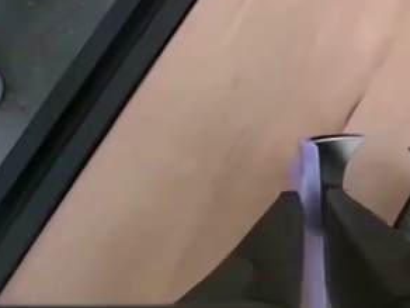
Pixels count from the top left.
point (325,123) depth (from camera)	12.7 cm
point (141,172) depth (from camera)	13.2 cm
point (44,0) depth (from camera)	106.1 cm
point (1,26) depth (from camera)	106.9 cm
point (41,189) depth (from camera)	13.5 cm
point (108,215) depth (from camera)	13.2 cm
